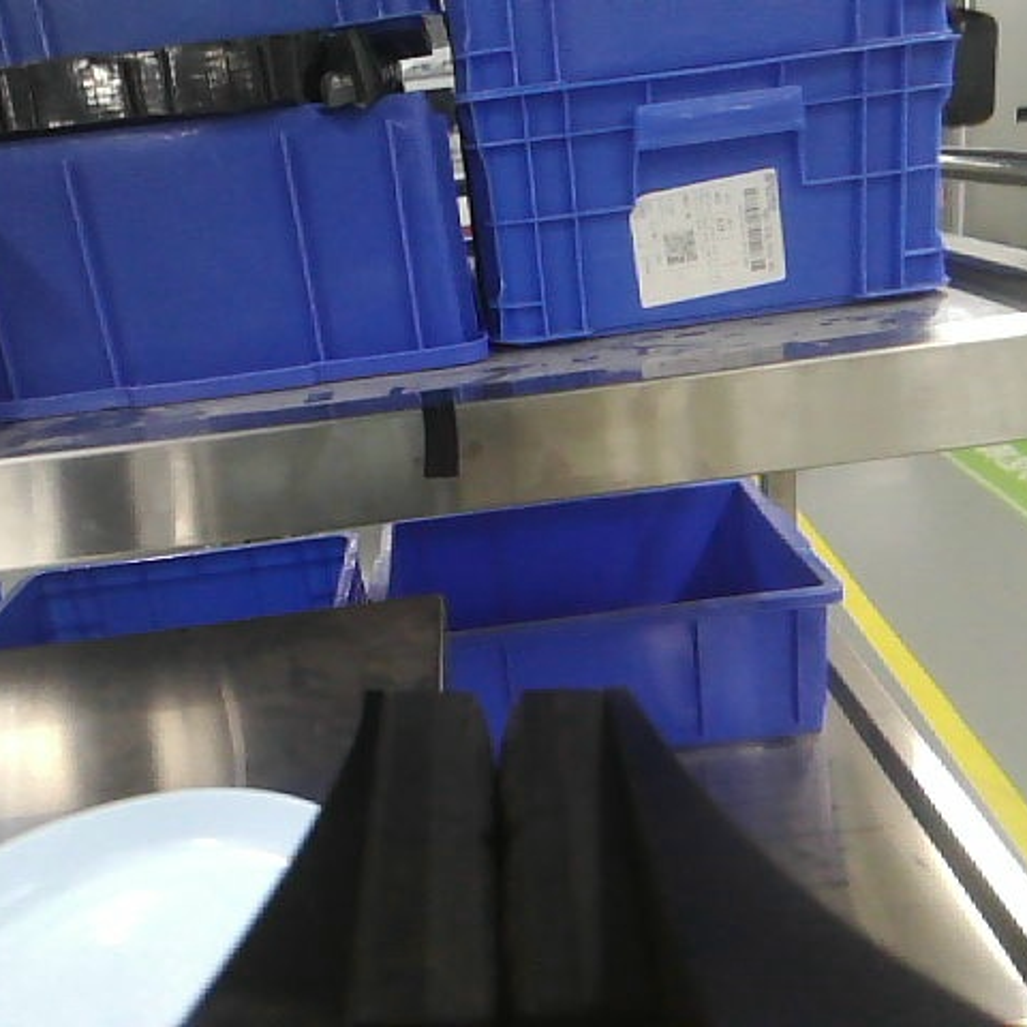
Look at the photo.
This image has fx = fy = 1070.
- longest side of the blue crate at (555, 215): 302 mm.
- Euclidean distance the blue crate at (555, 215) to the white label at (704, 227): 100 mm.
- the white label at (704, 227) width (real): 98 mm.
